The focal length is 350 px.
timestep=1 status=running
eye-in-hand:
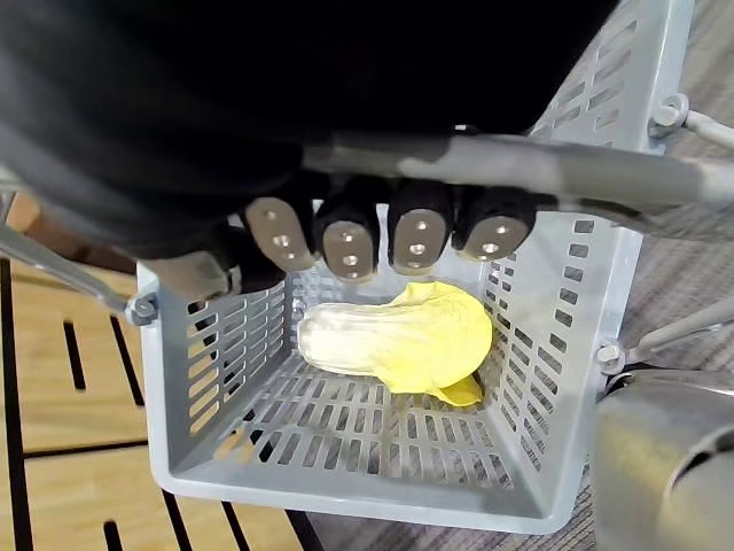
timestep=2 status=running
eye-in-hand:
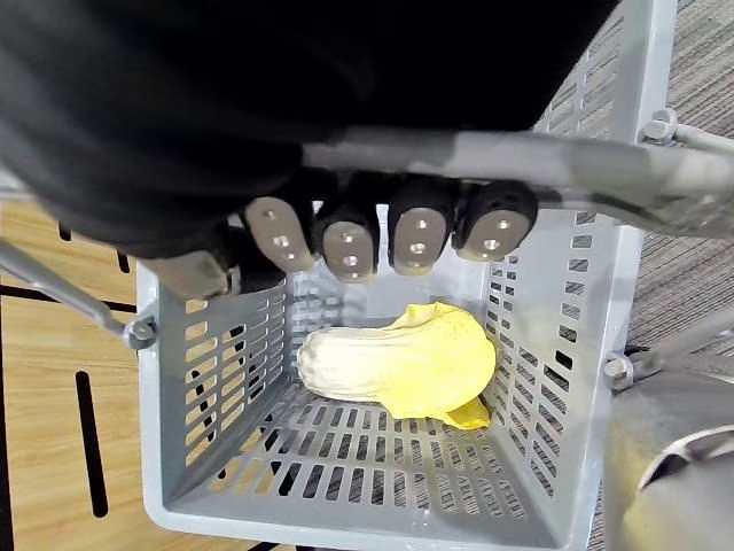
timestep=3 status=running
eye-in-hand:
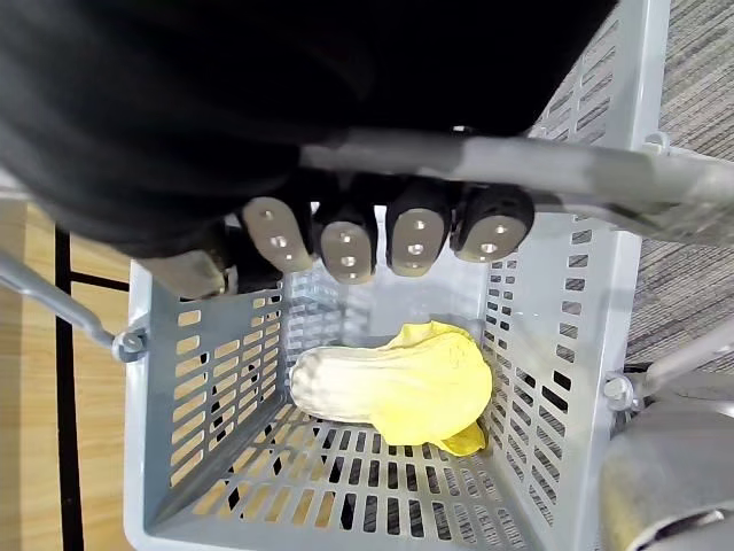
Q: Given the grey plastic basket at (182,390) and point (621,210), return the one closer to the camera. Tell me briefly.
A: The closer one is point (621,210).
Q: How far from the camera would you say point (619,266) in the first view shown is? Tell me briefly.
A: Depth: 162 millimetres.
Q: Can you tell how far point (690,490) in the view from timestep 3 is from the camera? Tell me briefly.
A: 97 millimetres from the camera.
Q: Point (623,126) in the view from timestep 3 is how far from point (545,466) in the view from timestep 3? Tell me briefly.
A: approx 181 millimetres
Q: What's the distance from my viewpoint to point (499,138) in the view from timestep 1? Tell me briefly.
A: 66 millimetres from the camera.
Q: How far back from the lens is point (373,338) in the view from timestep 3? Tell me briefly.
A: Approximately 359 millimetres.
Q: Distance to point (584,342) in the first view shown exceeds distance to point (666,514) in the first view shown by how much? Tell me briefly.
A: That's about 84 millimetres.
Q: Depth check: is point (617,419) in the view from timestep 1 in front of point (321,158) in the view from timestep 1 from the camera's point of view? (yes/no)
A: No
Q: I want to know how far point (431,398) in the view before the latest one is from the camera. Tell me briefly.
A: About 305 millimetres from the camera.
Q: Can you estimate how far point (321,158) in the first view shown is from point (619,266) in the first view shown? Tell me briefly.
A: 162 millimetres or so.
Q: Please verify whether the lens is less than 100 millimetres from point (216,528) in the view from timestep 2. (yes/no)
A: No
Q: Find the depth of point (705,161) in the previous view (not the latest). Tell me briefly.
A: About 65 millimetres from the camera.
